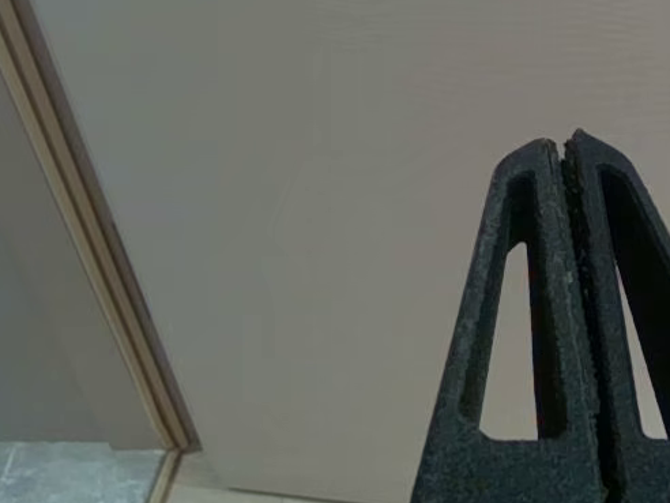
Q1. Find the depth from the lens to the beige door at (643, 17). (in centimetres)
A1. 54.3 centimetres

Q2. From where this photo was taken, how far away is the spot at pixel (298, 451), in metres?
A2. 0.964 metres

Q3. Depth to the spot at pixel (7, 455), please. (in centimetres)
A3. 112.6 centimetres

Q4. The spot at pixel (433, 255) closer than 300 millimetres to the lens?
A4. No

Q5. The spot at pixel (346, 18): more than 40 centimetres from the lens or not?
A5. Yes

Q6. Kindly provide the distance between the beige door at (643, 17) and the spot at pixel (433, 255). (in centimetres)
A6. 26.7 centimetres

